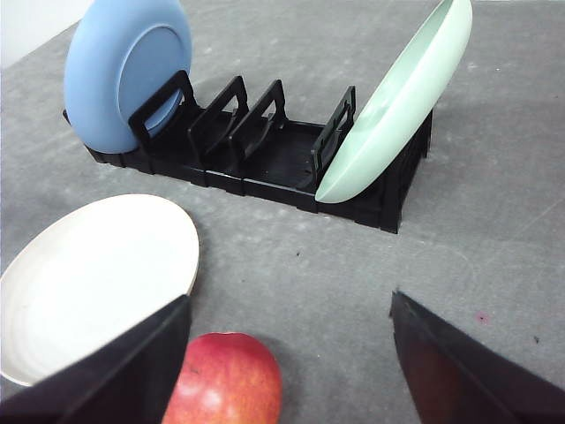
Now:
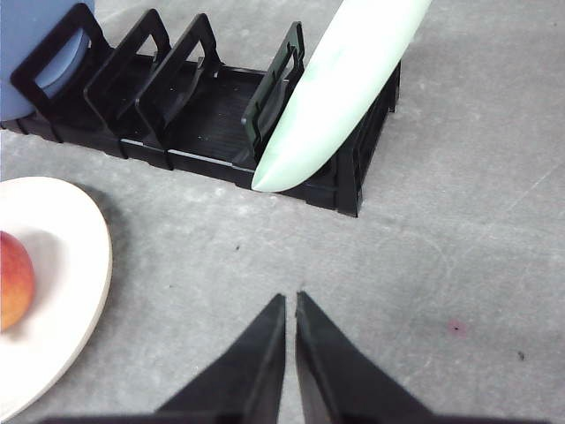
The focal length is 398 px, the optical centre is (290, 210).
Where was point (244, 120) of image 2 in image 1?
[313, 151]
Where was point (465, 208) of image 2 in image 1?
[487, 229]
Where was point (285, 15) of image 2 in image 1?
[335, 86]
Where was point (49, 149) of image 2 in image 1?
[143, 179]
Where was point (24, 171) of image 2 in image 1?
[122, 194]
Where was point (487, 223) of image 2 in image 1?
[505, 240]
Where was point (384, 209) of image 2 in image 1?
[419, 228]
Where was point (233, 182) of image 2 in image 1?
[294, 205]
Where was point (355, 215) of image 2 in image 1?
[395, 232]
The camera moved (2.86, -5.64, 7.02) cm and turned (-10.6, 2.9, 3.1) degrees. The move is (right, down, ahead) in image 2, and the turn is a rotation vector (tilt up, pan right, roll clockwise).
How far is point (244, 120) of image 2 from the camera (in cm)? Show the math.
Same point in image 1: (313, 151)
Lens distortion: small
With the camera's turn undone = (313, 151) rotated by (10.6, -2.9, -3.1) degrees = (288, 72)
Shift in y = 72 − 120 = -48 px
Pixels from centre = 72 − 210 = -138 px
Depth = (focal length × move down − pixels from centre × move ahead) / shift = (398 × (-5.64) − (-138) × 7.02) / (-48) = (-2244.72 − (-968.76)) / (-48) = -1275.96 / (-48) = 26.6 cm
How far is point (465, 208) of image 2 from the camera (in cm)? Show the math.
Same point in image 1: (487, 229)
Lens distortion: small
With the camera's turn undone = (487, 229) rotated by (10.6, -2.9, -3.1) degrees = (463, 145)
Shift in y = 145 − 208 = -63 px
Pixels from centre = 145 − 210 = -65 px
Depth = (focal length × move down − pixels from centre × move ahead) / shift = (398 × (-5.64) − (-65) × 7.02) / (-63) = (-2244.72 − (-456.3)) / (-63) = -1788.42 / (-63) = 28.4 cm
